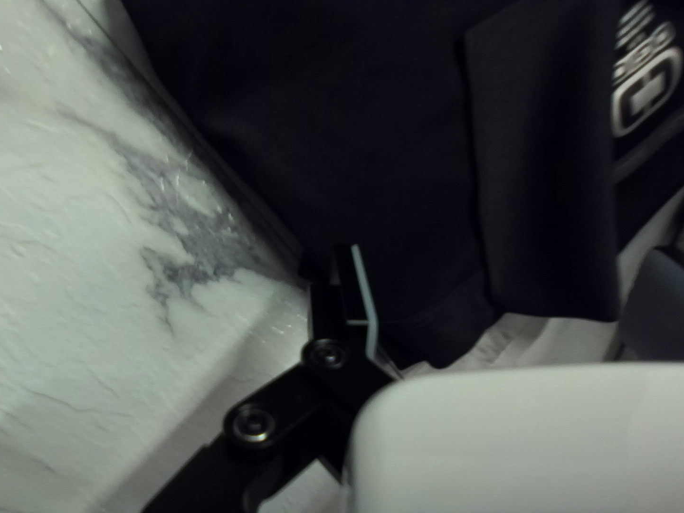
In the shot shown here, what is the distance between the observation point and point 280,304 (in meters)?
0.196

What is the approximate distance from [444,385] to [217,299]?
0.119 m

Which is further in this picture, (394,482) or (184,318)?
(184,318)

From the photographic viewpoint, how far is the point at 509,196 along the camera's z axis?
196 mm

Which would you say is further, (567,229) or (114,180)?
(567,229)

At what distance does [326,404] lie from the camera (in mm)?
101

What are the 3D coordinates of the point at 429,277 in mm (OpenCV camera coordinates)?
(32, 8, 188)

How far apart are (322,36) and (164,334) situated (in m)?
0.113

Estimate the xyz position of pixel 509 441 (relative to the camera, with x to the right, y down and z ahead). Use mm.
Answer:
(23, 25, 72)

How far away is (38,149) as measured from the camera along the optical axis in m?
0.144

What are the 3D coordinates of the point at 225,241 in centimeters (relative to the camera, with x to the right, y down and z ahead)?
(-4.3, -0.6, 17.9)

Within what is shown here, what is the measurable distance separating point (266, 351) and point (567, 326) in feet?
0.569

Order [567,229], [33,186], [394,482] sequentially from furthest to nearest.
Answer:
[567,229], [33,186], [394,482]

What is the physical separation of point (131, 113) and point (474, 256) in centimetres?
13.5

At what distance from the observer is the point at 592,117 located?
0.187 metres

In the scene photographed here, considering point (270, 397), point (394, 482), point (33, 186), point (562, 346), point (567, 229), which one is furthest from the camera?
point (562, 346)

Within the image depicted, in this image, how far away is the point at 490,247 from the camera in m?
0.201

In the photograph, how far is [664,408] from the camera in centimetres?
7.9

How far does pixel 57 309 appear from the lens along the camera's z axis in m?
0.155

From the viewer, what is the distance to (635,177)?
0.249 metres

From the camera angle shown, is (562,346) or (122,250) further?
(562,346)

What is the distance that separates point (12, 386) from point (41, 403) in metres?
0.011
